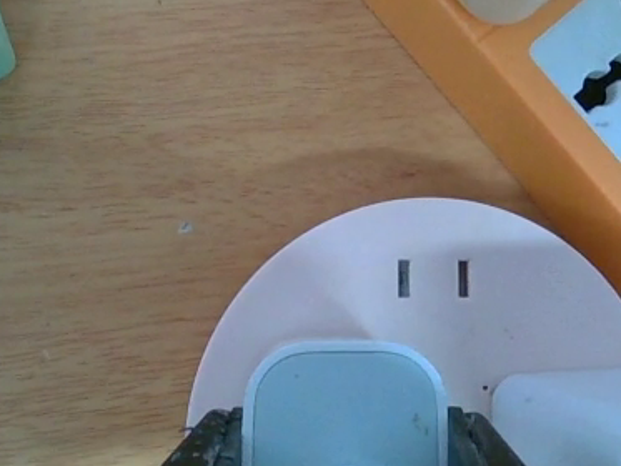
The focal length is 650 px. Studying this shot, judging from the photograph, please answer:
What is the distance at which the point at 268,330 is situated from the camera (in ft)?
0.426

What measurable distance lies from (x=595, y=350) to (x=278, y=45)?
0.338 ft

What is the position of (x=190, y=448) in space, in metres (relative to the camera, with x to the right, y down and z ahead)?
(-0.015, 0.027, 0.082)

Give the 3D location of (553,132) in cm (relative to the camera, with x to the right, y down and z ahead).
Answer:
(5.2, -2.1, 13.5)

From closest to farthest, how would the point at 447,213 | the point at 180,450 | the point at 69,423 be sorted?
the point at 180,450 → the point at 447,213 → the point at 69,423

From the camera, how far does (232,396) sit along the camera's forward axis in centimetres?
12.8

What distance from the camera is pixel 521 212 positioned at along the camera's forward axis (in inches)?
6.47

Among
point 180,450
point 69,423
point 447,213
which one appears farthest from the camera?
point 69,423

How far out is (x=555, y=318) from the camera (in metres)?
0.134

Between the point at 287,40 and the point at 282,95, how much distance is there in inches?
0.56

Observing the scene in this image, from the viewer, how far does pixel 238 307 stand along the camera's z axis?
0.428 ft

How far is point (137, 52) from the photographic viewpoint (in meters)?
0.162

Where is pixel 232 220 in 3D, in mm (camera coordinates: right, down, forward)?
(-19, -3, 160)

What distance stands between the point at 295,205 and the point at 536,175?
2.30 inches

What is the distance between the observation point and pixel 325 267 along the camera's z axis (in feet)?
0.434

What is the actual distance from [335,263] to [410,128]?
50 millimetres

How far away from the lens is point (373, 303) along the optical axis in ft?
0.433

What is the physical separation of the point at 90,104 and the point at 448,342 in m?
0.101

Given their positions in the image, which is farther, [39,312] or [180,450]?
[39,312]

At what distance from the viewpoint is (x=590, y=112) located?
136 millimetres

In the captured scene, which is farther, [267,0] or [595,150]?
[267,0]

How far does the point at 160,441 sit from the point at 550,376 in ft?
0.294
